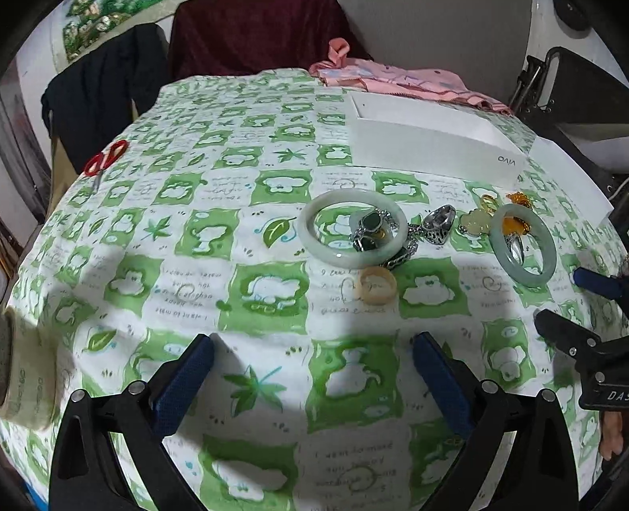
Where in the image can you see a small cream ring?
(377,290)

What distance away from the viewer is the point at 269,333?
11.3cm

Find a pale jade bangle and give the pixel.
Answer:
(351,232)

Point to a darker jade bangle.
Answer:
(522, 243)

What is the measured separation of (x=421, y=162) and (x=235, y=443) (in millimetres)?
239

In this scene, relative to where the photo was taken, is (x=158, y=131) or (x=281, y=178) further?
(x=158, y=131)

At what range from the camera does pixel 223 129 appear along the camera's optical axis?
0.262 meters

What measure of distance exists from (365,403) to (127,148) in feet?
1.411

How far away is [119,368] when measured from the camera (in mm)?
92

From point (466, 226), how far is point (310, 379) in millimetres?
153

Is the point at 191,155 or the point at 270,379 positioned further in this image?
the point at 191,155

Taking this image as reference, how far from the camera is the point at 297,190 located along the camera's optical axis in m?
0.180

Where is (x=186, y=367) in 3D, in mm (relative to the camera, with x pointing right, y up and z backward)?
(-50, -43, -79)

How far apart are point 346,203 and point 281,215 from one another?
1.85 inches

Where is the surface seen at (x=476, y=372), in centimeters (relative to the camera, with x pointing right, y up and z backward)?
(8.4, -5.9, -9.6)

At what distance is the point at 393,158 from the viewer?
19.3 centimetres

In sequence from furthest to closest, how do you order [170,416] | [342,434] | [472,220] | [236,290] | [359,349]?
[472,220]
[236,290]
[359,349]
[342,434]
[170,416]

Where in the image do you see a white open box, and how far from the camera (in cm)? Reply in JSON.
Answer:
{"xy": [432, 135], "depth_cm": 17.0}

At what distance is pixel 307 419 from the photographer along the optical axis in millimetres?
88

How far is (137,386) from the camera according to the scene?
0.060 metres

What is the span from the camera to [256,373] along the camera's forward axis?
10.0 cm
